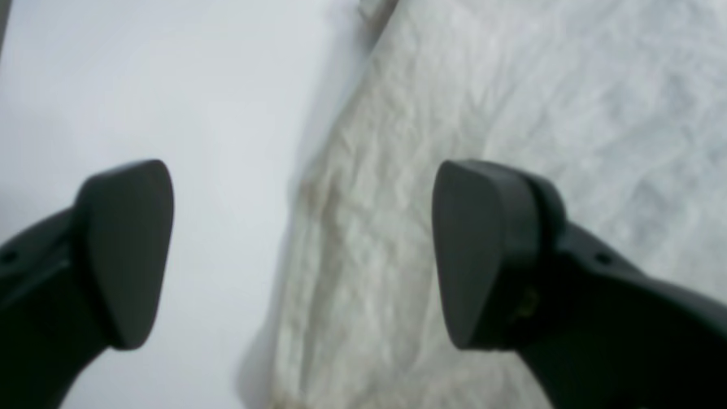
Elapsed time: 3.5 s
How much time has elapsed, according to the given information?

The elapsed time is 3.5 s.

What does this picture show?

Two dark gripper fingers are open above a wrinkled light grey cloth lying on a plain white surface.

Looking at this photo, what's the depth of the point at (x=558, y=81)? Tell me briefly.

The point at (x=558, y=81) sits about 30.2cm away.

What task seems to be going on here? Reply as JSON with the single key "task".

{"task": "handling a piece of fabric"}

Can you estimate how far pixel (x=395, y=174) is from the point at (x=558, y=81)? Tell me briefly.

~12.1cm

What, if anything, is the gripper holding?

Nothing visible

